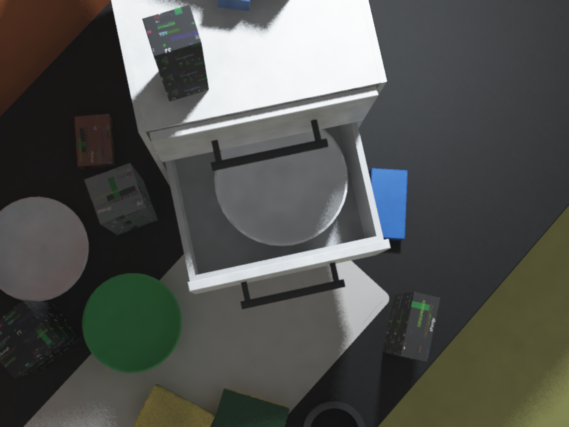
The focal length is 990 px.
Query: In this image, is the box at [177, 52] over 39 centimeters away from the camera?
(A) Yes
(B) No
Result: (A) Yes
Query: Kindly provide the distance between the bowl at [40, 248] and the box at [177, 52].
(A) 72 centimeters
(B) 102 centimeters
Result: (A) 72 centimeters
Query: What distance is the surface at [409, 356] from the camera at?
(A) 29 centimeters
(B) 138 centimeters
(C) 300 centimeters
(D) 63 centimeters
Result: (B) 138 centimeters
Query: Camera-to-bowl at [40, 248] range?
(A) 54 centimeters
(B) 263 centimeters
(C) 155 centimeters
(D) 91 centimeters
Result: (C) 155 centimeters
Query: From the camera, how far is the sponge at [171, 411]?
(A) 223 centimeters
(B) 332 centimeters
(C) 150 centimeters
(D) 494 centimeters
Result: (C) 150 centimeters
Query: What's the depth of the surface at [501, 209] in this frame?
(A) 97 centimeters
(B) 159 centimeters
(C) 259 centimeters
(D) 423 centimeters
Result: (B) 159 centimeters
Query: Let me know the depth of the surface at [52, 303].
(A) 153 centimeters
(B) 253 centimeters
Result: (A) 153 centimeters
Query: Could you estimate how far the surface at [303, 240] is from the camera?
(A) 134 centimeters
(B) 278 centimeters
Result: (A) 134 centimeters
